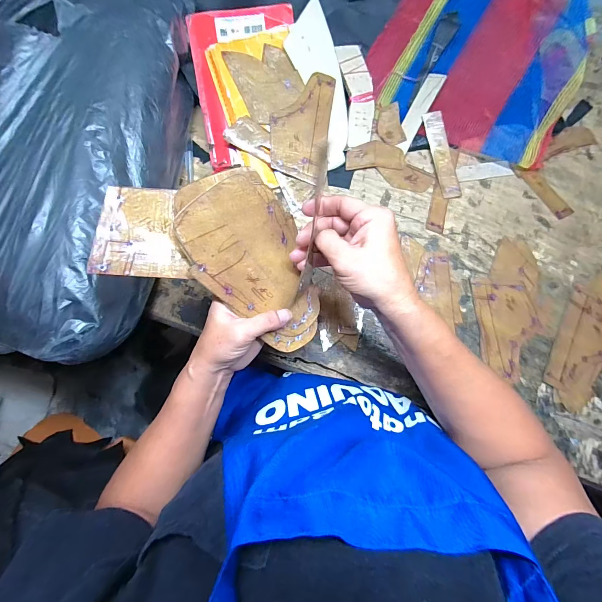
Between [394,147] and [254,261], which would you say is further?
[394,147]

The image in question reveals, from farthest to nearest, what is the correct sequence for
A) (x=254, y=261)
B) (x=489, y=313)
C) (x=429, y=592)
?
1. (x=489, y=313)
2. (x=254, y=261)
3. (x=429, y=592)

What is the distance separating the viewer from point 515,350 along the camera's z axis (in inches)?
15.86

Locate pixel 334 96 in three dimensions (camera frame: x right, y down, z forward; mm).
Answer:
(48, -291, 441)

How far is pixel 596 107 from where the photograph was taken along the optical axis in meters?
0.452

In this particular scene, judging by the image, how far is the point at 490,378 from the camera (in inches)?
10.55

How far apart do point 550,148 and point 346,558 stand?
1.833ft

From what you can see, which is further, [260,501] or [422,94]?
[422,94]

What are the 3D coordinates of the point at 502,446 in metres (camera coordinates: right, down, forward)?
(0.174, 0.125, 0.268)

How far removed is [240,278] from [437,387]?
205mm

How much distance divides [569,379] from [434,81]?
1.452 feet

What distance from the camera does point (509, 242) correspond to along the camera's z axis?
1.403 feet

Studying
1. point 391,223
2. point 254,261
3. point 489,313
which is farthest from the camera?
point 489,313

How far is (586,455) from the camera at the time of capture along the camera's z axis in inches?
15.08

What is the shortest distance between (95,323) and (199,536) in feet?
0.861

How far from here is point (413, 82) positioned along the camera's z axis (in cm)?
45.1

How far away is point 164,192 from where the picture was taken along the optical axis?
0.881ft

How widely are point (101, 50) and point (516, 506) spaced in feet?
1.998

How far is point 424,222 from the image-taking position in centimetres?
44.1

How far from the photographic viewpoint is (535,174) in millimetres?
440

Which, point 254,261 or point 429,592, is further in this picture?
point 254,261

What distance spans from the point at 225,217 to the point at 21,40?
1.052 feet

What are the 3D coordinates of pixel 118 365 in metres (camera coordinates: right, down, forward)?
(-0.643, 0.227, 1.097)
